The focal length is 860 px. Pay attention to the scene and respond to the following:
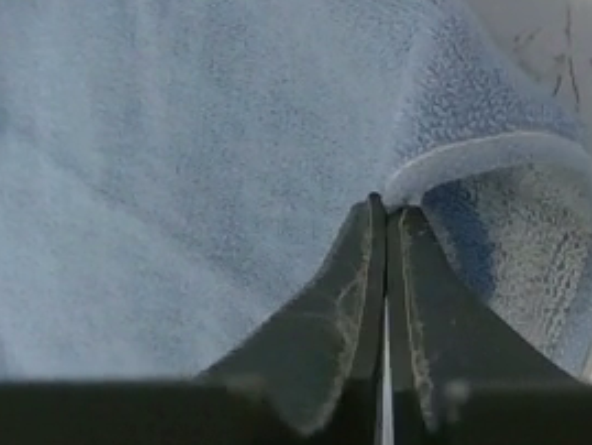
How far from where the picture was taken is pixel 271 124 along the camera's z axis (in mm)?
230

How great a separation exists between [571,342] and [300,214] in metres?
0.081

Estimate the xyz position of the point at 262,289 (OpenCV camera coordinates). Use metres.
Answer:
(-0.009, 0.018, 0.249)

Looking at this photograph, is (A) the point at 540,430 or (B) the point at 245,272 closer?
(A) the point at 540,430

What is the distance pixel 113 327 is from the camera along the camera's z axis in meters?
0.299

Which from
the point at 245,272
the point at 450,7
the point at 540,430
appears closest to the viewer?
the point at 540,430

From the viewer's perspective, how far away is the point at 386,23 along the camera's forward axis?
190mm

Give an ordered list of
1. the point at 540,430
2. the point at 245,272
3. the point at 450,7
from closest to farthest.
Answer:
the point at 540,430 → the point at 450,7 → the point at 245,272

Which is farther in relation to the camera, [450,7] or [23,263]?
[23,263]

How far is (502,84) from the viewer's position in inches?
6.40

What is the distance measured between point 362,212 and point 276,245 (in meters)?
0.102

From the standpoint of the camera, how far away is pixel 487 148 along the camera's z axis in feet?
0.510

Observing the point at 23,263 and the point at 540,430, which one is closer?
the point at 540,430

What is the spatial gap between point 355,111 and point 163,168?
0.078 m

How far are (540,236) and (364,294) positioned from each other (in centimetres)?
8.5

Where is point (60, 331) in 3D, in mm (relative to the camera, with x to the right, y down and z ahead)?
(-82, 37, 321)

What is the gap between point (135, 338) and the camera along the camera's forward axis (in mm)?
292

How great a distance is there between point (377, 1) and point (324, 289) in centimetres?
10.3

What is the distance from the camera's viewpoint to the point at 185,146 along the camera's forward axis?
10.05 inches

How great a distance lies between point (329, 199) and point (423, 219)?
0.088 metres

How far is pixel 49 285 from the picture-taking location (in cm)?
32.0

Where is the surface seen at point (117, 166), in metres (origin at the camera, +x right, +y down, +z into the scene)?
(-0.056, -0.018, 0.279)

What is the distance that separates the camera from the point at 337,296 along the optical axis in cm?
10.3
